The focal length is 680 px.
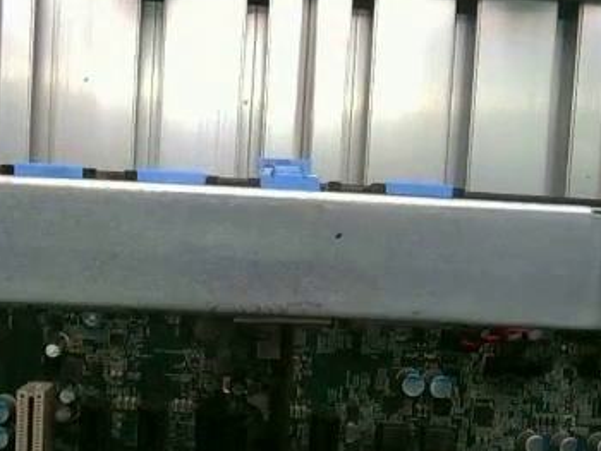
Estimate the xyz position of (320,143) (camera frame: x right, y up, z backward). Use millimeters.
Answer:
(7, 31, -263)

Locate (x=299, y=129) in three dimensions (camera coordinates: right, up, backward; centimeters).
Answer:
(-0.1, 3.6, -26.3)

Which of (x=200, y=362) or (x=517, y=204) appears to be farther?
(x=200, y=362)

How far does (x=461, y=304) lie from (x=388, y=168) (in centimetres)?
17.5

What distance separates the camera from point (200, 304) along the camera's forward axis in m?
0.09

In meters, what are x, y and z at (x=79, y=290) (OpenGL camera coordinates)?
(-0.029, -0.009, -0.087)

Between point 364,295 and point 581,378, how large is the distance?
191 mm

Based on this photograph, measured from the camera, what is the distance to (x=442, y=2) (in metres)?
0.27

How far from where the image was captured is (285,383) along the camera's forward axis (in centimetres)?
23.7

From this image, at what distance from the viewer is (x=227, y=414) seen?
0.24m

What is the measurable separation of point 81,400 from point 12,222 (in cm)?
16.2

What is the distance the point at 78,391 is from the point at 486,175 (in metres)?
0.17

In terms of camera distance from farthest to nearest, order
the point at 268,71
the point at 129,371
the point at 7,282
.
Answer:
the point at 268,71 > the point at 129,371 > the point at 7,282

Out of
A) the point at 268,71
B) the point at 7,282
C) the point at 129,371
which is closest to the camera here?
the point at 7,282

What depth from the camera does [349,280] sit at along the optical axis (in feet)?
0.30

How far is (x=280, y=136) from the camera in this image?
0.26m

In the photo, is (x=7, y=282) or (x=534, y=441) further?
(x=534, y=441)

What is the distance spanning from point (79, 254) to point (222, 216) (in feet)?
0.06

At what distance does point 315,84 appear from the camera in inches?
10.40

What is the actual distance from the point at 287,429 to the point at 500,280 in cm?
16.0

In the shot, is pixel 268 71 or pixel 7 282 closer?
pixel 7 282

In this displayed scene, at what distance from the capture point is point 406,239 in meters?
0.09

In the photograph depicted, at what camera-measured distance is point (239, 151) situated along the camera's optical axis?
0.852ft
